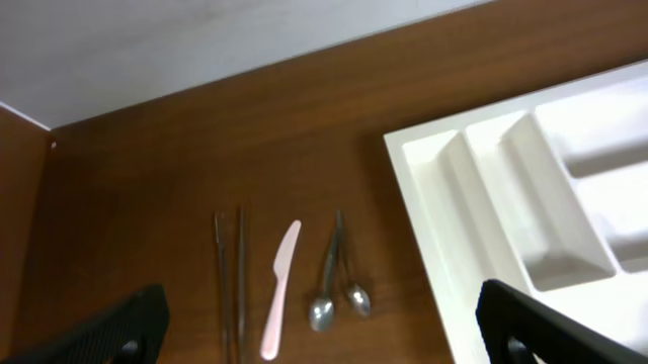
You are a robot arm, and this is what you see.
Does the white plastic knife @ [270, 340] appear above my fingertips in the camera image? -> No.
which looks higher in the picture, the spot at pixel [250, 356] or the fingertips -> The fingertips are higher in the picture.
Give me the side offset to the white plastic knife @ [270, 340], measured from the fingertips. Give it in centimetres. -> Lining my fingers up with the white plastic knife @ [270, 340] takes a sideways move of 6.7 centimetres to the left.
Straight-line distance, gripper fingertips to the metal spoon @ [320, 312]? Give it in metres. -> The metal spoon @ [320, 312] sits 0.332 metres from the gripper's fingertips.
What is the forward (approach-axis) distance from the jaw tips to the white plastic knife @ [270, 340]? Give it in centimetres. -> Depth-wise, along the approach, the white plastic knife @ [270, 340] lies in front of the fingers by 20.8 centimetres.
